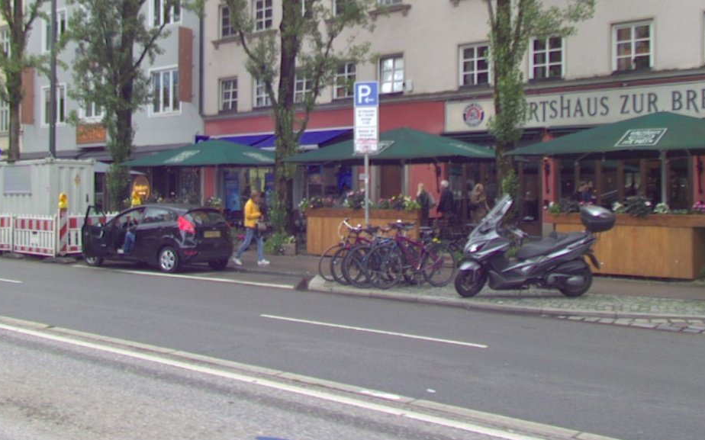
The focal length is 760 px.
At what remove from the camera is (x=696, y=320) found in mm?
10276

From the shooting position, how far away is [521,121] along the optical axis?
655 inches

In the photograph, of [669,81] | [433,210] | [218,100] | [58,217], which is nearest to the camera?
[58,217]

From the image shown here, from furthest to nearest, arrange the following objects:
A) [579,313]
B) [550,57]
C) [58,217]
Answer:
[550,57] > [58,217] > [579,313]

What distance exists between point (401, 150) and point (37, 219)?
9471 mm

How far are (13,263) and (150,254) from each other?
17.8 ft

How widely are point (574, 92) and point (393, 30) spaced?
6.54 meters

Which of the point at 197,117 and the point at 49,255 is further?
the point at 197,117

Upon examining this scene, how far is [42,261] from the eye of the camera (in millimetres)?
18818

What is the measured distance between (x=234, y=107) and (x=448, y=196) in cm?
1243

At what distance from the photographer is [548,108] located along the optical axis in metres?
22.6

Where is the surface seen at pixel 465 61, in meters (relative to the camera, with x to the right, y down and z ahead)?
(3.55, -4.97, 24.69)

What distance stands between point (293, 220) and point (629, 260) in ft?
29.6

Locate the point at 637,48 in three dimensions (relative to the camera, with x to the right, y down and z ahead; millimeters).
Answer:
(9189, -5463, 25673)

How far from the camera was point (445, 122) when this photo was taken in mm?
24554

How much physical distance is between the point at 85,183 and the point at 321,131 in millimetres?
10160

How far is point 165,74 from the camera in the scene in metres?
32.4

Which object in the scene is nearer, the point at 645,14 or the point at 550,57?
the point at 645,14

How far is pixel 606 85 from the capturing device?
21.2m

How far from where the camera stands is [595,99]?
863 inches

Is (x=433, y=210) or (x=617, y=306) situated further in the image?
(x=433, y=210)

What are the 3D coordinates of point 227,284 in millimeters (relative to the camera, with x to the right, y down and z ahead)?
(-2428, 1198, 14625)

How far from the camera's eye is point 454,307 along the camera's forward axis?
1147 centimetres
